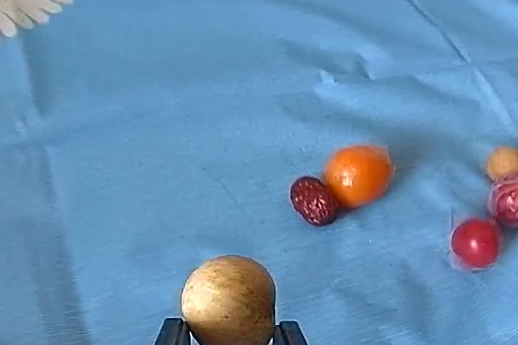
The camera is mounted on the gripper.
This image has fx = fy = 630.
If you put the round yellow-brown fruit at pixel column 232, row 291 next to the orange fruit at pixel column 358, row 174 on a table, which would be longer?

orange fruit

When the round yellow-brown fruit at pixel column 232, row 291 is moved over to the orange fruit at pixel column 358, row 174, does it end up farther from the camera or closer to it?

farther

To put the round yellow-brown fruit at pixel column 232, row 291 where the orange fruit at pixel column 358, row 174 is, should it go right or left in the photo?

right

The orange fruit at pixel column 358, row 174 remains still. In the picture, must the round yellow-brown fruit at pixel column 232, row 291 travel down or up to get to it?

up

